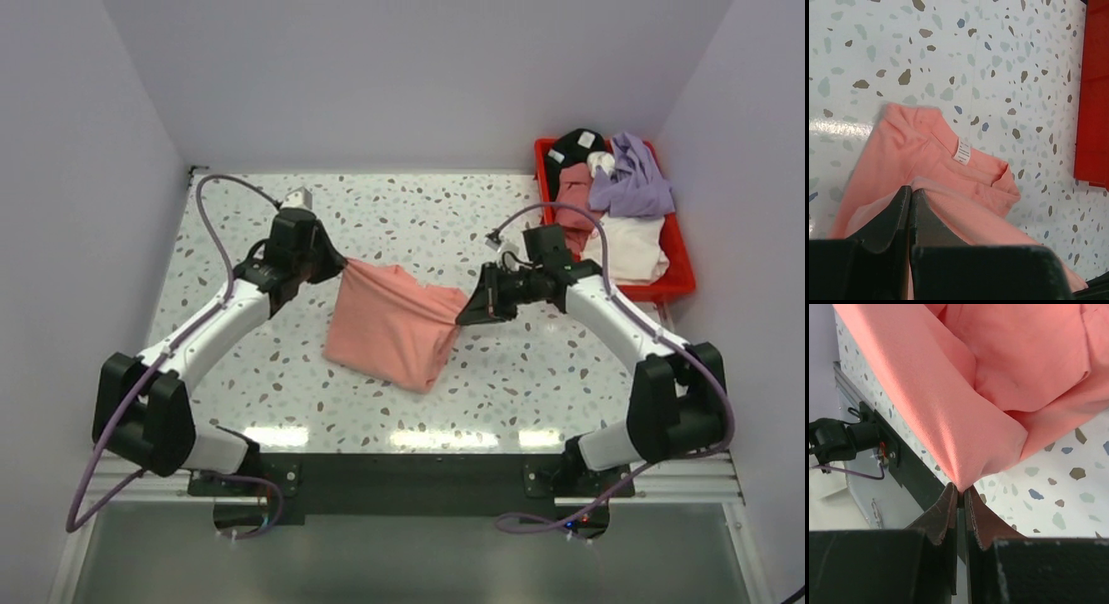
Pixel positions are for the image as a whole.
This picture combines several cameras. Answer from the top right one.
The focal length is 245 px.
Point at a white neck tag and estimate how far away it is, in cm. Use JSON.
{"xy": [963, 151], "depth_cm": 35.2}
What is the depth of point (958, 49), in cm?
35.1
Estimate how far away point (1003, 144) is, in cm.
40.0
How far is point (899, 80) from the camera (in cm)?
30.8
